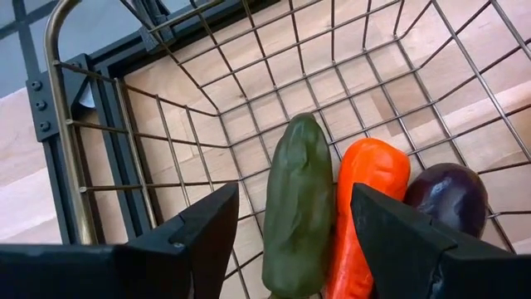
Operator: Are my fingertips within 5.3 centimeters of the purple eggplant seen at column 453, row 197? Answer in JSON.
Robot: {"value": false}
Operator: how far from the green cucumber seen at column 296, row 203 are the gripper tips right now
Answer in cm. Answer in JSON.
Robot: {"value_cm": 5.7}
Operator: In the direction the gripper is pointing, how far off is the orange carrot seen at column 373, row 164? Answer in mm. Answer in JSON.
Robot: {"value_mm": 47}
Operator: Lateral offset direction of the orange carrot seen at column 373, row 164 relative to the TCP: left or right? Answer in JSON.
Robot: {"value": "right"}
